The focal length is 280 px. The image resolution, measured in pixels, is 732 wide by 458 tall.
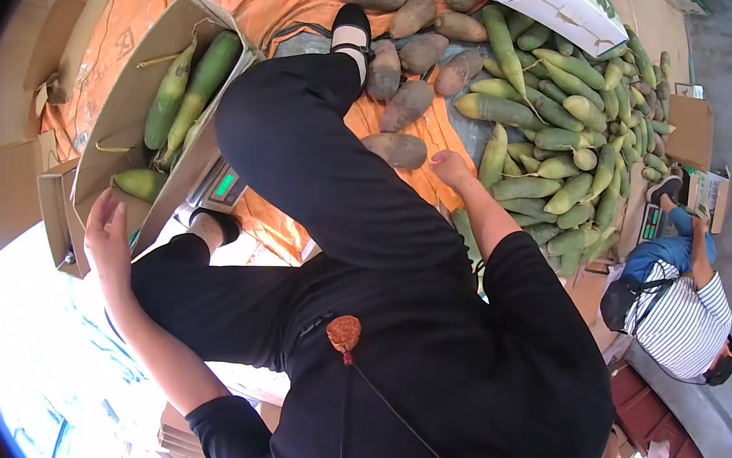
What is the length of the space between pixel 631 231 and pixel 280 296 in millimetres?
1581

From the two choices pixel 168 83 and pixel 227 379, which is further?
pixel 227 379

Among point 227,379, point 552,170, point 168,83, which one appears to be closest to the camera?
point 168,83

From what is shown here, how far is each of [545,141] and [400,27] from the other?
1.428 feet

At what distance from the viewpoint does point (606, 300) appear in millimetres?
692

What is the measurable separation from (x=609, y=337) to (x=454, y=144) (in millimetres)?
1950

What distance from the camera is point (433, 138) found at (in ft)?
2.131

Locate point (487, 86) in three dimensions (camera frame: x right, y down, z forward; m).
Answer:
(0.299, -0.357, 0.580)

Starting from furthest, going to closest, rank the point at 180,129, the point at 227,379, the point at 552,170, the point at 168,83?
the point at 227,379
the point at 552,170
the point at 180,129
the point at 168,83

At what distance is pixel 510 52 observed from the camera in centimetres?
49.9

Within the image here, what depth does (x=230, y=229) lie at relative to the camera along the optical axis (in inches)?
24.81

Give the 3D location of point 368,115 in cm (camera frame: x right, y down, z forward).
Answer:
(0.4, -26.5, 61.6)

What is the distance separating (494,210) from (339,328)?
291 millimetres

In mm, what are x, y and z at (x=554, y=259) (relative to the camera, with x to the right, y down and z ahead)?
(618, 104, 761)

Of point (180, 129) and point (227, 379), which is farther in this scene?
point (227, 379)

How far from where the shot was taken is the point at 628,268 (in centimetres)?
65.3

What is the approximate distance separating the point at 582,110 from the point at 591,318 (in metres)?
1.234

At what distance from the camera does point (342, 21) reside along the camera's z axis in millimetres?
494

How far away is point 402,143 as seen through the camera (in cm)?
57.7

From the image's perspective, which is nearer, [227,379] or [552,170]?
[552,170]

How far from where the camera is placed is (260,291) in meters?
0.392

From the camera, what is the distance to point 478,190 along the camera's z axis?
43.3cm

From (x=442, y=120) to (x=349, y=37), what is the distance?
306mm
